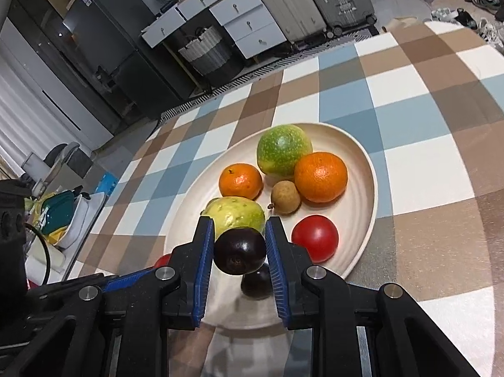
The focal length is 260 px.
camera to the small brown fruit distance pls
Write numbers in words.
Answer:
two hundred four millimetres
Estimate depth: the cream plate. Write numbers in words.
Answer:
one hundred eighty-one millimetres
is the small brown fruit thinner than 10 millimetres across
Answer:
nope
